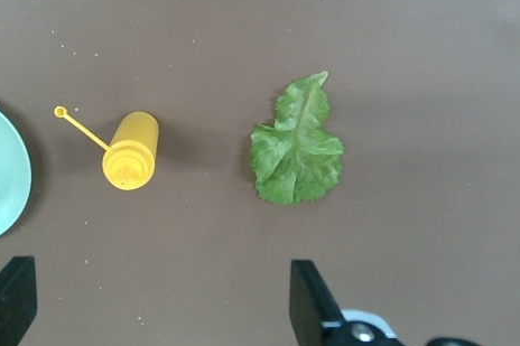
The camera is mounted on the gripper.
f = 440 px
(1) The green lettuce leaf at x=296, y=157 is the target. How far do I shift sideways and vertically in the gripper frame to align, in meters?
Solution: Right: 0.137 m, down: 0.039 m.
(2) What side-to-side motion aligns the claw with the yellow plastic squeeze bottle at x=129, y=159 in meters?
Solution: Left: 0.045 m.
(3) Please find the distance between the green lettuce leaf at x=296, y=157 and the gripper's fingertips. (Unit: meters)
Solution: 0.390 m.
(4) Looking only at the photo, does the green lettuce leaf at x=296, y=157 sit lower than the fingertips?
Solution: No.
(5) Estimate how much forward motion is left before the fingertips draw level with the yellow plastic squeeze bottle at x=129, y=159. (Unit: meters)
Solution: 0.217 m.
